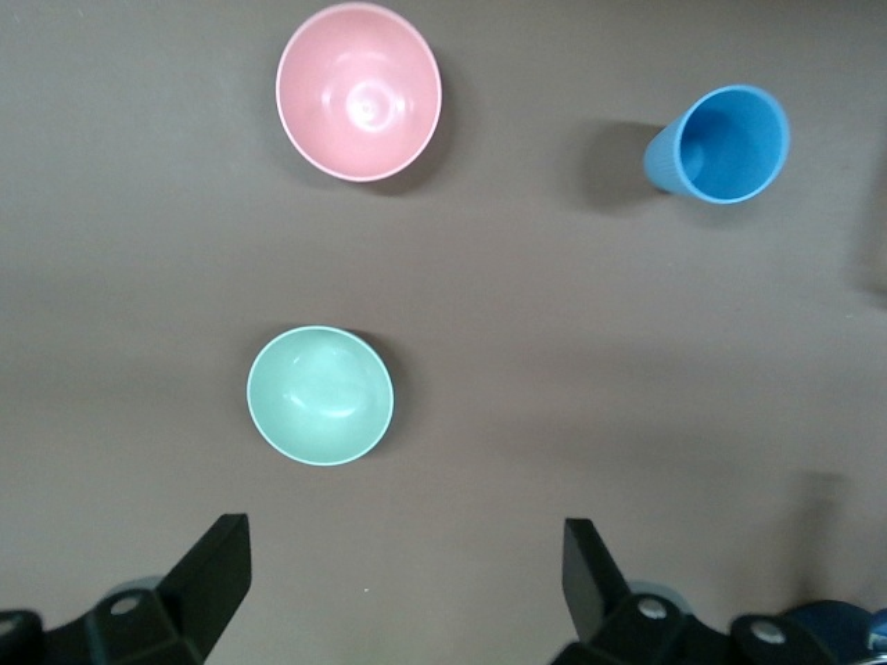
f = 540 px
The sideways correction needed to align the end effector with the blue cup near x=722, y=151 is 25.2 cm to the right.
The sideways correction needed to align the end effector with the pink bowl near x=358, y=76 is 6.4 cm to the left.
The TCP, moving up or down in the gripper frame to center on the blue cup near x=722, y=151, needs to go 18.3 cm up.
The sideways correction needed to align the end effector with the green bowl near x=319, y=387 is 11.4 cm to the left.
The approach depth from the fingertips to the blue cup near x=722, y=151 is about 31.8 cm.
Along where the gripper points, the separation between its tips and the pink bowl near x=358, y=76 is 33.5 cm.
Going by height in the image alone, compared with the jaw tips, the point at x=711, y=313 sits higher.
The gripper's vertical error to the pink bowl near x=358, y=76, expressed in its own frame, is 24.9 cm up.
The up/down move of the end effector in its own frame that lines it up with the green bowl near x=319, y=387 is 3.7 cm down.
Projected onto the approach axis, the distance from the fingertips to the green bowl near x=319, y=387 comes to 37.6 cm.
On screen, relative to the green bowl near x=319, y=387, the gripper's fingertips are lower.
